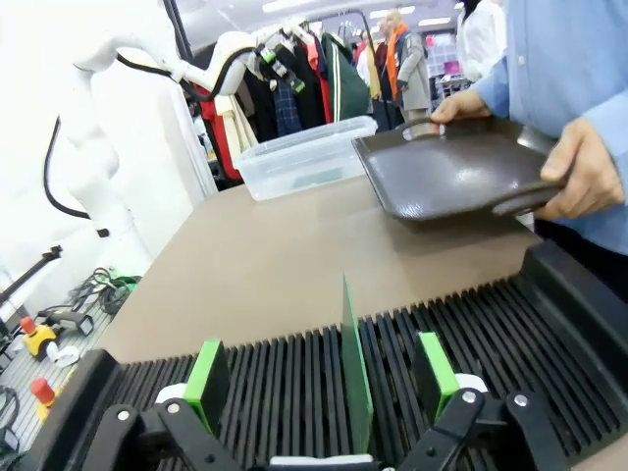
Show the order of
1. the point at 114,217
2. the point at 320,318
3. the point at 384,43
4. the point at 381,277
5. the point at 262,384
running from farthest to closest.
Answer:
the point at 384,43, the point at 114,217, the point at 381,277, the point at 320,318, the point at 262,384

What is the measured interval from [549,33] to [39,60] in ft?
7.442

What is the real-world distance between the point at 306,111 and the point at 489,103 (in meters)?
1.393

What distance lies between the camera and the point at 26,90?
134.2 cm

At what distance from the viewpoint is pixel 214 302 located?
1.443ft

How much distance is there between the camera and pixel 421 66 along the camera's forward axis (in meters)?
2.833

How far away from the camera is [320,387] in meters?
0.245

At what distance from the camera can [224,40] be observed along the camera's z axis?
0.791m

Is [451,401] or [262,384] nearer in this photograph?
[451,401]

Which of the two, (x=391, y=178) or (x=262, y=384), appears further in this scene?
(x=391, y=178)

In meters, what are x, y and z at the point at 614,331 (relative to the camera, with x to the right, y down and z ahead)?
(0.198, 0.058, 0.168)

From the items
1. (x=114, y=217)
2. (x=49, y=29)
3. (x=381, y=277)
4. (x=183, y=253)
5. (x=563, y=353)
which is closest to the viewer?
(x=563, y=353)

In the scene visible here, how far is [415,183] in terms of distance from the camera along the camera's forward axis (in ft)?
1.507

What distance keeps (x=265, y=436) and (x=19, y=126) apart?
2.046 meters

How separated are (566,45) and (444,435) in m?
0.475

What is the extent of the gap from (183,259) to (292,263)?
0.241m

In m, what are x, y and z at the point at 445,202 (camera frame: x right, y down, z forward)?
(0.150, -0.047, 0.385)

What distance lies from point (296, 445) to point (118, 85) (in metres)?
2.089

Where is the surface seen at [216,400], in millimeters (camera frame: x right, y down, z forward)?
(-38, 61, 125)

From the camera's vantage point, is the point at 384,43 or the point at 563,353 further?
the point at 384,43

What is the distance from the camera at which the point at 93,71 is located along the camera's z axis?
2.406 feet

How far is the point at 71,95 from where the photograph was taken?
0.690 meters

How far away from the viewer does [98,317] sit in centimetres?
77.6
